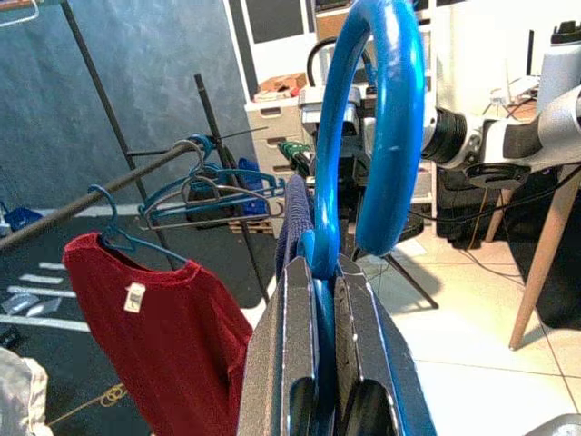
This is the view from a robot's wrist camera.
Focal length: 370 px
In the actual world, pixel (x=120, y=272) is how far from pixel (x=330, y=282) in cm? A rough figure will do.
55 cm
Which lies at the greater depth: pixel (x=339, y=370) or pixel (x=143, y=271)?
Pixel (x=143, y=271)
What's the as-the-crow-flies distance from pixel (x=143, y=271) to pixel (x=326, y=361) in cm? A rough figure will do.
54 cm
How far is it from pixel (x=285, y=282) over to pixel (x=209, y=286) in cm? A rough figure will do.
50 cm
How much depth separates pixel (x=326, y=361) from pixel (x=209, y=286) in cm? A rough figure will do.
48 cm
